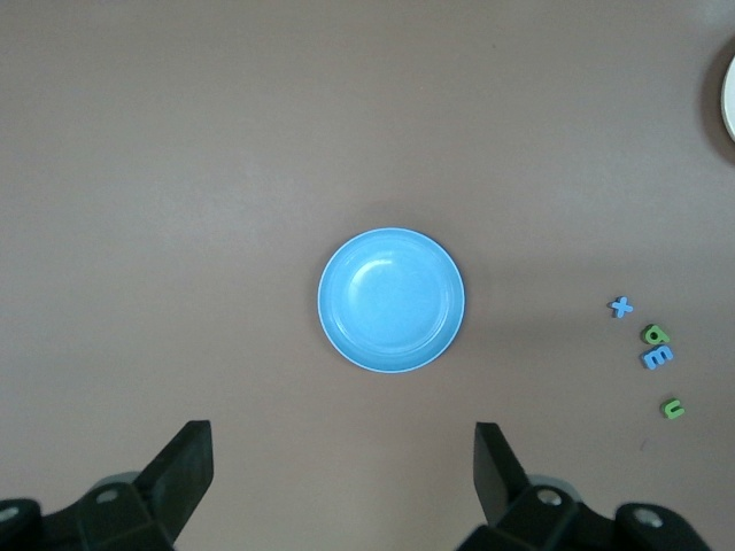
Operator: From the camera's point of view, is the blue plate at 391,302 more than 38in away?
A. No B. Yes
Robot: A
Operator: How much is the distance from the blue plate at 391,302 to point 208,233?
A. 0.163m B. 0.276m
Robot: B
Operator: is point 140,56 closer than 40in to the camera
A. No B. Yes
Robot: B
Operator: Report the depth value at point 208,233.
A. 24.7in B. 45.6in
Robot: A
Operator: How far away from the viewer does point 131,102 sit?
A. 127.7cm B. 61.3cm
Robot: B
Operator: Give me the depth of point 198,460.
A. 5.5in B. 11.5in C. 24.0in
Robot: A
